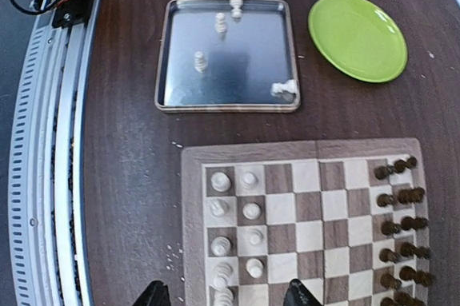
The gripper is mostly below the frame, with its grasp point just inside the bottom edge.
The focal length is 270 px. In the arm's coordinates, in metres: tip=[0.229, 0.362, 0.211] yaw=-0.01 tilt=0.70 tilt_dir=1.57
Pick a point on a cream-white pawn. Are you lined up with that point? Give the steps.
Cream-white pawn: pixel (254, 265)
Spot straight below the gripper: (227, 252)
Gap right in the picture ≈ 0.026 m
Gap up in the picture ≈ -0.014 m
Picture right, in the arm's axes = (cos(yaw), sin(yaw)) = (cos(-0.01), sin(-0.01)) = (1.000, -0.010)
Picture up, in the arm's axes = (-sin(yaw), cos(yaw)) = (0.010, 1.000)
Move = gap right · picture right + gap up · picture up = 0.026 · (1.000, -0.010) + (-0.014) · (0.010, 1.000) = (0.026, -0.014) m
New position = tip + move = (0.229, 0.362) + (0.026, -0.014) = (0.255, 0.348) m
Distance to move = √(0.026² + (-0.014)²) = 0.030 m
Lined up (within 0.02 m)? 0.030 ≥ 0.02, so no
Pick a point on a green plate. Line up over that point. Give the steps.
Green plate: pixel (354, 33)
Spot straight below the gripper: (227, 252)
Gap right in the picture ≈ 0.186 m
Gap up in the picture ≈ 0.273 m
Picture right, in the arm's axes = (cos(yaw), sin(yaw)) = (cos(-0.01), sin(-0.01)) = (1.000, -0.010)
Picture up, in the arm's axes = (-sin(yaw), cos(yaw)) = (0.010, 1.000)
Move = gap right · picture right + gap up · picture up = 0.186 · (1.000, -0.010) + 0.273 · (0.010, 1.000) = (0.189, 0.271) m
New position = tip + move = (0.229, 0.362) + (0.189, 0.271) = (0.418, 0.633) m
Distance to move = √(0.189² + 0.271²) = 0.330 m
Lined up already (within 0.02 m)? 0.330 ≥ 0.02, so no
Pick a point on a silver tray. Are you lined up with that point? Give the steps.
Silver tray: pixel (252, 57)
Spot straight below the gripper: (227, 252)
Gap right in the picture ≈ 0.037 m
Gap up in the picture ≈ 0.228 m
Picture right, in the arm's axes = (cos(yaw), sin(yaw)) = (cos(-0.01), sin(-0.01)) = (1.000, -0.010)
Picture up, in the arm's axes = (-sin(yaw), cos(yaw)) = (0.010, 1.000)
Move = gap right · picture right + gap up · picture up = 0.037 · (1.000, -0.010) + 0.228 · (0.010, 1.000) = (0.039, 0.228) m
New position = tip + move = (0.229, 0.362) + (0.039, 0.228) = (0.268, 0.590) m
Distance to move = √(0.039² + 0.228²) = 0.231 m
Lined up (within 0.02 m)? 0.231 ≥ 0.02, so no
